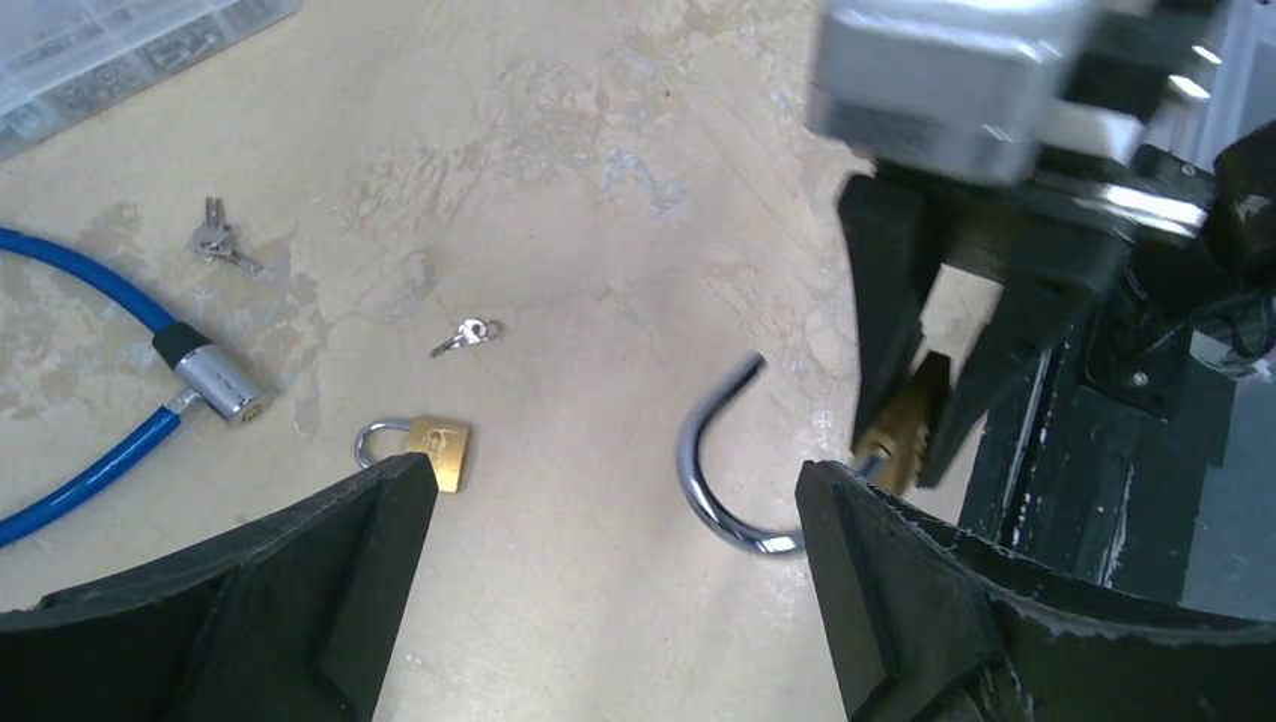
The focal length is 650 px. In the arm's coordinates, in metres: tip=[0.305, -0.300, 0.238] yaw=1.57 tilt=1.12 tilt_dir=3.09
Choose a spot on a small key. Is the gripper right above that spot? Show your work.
Small key: at (476, 330)
Going straight down, the gripper lands at: (584, 517)
Offset right in the image ≈ -0.066 m
Offset up in the image ≈ 0.104 m
Image right, in the arm's axes = (cos(yaw), sin(yaw)) = (cos(1.57), sin(1.57)) = (0.001, 1.000)
Image up, in the arm's axes = (-sin(yaw), cos(yaw)) = (-1.000, 0.001)
Move = offset right × image right + offset up × image up = -0.066 × (0.001, 1.000) + 0.104 × (-1.000, 0.001) = (-0.104, -0.066) m
Target = tip + move = (0.305, -0.300) + (-0.104, -0.066) = (0.201, -0.366) m
Distance to move = √((-0.104)² + (-0.066)²) = 0.123 m
Lined up (within 0.02 m)? 0.123 ≥ 0.02, so no
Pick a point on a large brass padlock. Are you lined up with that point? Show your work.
Large brass padlock: at (437, 435)
Going straight down, the gripper lands at: (584, 517)
Offset right in the image ≈ -0.081 m
Offset up in the image ≈ 0.041 m
Image right, in the arm's axes = (cos(yaw), sin(yaw)) = (cos(1.57), sin(1.57)) = (0.001, 1.000)
Image up, in the arm's axes = (-sin(yaw), cos(yaw)) = (-1.000, 0.001)
Move = offset right × image right + offset up × image up = -0.081 × (0.001, 1.000) + 0.041 × (-1.000, 0.001) = (-0.041, -0.081) m
Target = tip + move = (0.305, -0.300) + (-0.041, -0.081) = (0.264, -0.381) m
Distance to move = √((-0.041)² + (-0.081)²) = 0.091 m
Lined up (within 0.02 m)? 0.091 ≥ 0.02, so no
